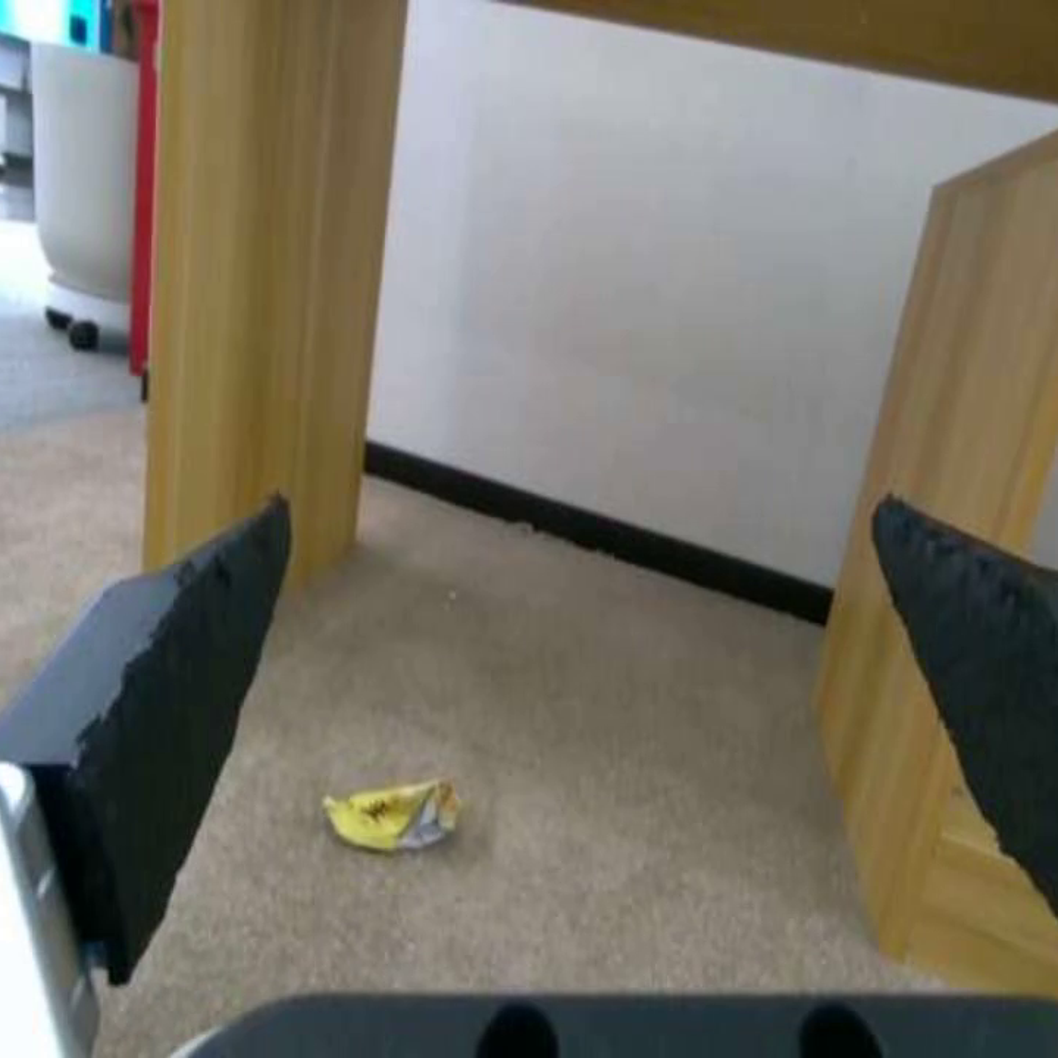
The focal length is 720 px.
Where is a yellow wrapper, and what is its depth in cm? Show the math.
Location: (406, 817)
Edges: (334, 828), (458, 809)
Size in the image = √((458 − 334)² + (828 − 809)²) = 125 px
Actual size ≈ 10.3 cm
Depth = focal length × actual size ÷ size in the image = 720 × 10.3 ÷ 125 = 59.3 cm
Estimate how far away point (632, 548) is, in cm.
128.9
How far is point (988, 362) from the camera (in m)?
0.607
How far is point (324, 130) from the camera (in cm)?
81.1
